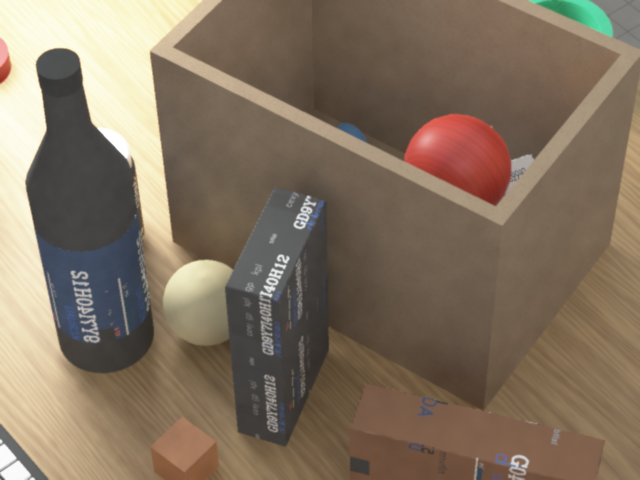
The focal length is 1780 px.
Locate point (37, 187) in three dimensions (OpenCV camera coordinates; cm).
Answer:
(-19.8, -3.7, 124.4)

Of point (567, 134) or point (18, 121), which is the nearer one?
point (567, 134)

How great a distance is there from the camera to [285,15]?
143.3 centimetres

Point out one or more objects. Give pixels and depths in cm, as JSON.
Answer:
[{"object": "block", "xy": [184, 453], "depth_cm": 129.6}, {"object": "ball", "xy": [198, 302], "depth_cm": 135.3}]

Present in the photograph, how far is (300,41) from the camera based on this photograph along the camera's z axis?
1.477 m

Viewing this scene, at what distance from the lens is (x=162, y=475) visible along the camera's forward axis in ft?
4.331

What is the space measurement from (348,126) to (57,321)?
0.306 metres

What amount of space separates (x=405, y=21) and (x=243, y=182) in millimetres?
192

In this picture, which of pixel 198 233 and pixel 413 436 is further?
pixel 198 233

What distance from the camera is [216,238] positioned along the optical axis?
142.3 centimetres

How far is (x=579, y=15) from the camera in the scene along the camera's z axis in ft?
5.190

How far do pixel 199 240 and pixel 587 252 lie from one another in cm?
31.2

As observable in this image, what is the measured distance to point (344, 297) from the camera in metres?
1.367

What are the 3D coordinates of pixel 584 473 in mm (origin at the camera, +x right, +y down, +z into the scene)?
(182, 161, 1223)

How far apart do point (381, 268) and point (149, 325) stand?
0.653ft

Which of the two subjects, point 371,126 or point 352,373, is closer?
point 352,373

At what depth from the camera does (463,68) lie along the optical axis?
1.404 meters

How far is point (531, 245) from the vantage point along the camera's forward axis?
1.268 m
